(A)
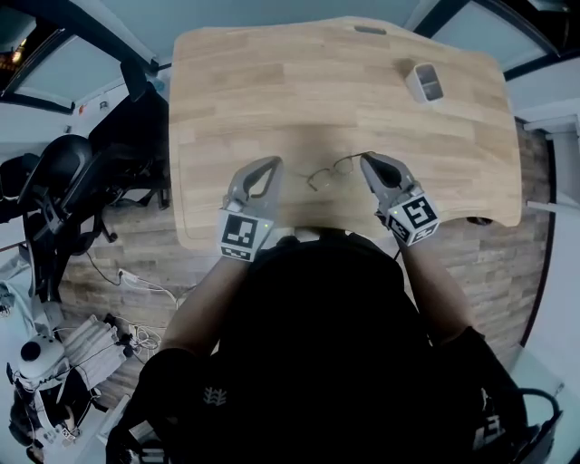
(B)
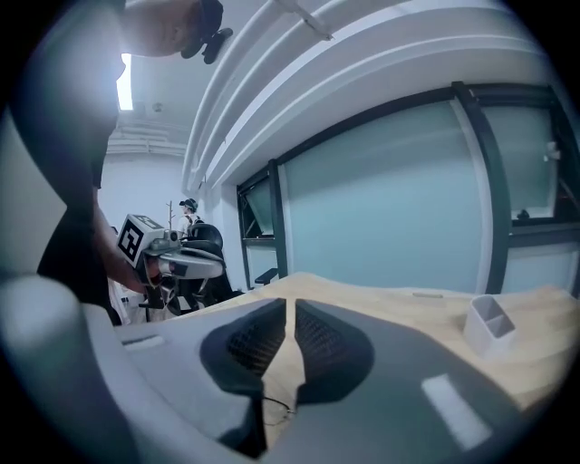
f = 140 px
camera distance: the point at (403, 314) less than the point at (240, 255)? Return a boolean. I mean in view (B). True
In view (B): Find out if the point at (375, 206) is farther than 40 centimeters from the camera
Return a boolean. True
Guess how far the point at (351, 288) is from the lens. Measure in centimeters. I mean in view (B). 57.1
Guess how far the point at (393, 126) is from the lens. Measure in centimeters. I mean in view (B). 67.8
